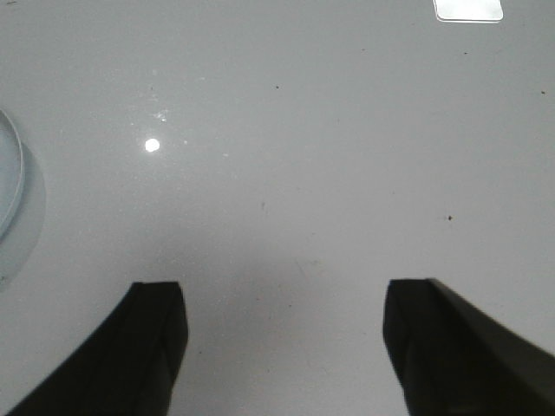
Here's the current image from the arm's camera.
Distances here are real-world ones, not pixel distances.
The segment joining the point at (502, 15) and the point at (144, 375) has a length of 19.2 inches.
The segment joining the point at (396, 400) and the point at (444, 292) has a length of 8.9 inches.
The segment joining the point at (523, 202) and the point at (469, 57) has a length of 5.9 inches.
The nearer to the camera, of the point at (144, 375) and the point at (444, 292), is the point at (144, 375).
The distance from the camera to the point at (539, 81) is 15.8 inches.
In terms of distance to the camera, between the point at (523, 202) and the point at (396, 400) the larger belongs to the point at (523, 202).
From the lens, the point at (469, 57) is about 16.1 inches away.
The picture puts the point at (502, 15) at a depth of 17.1 inches.
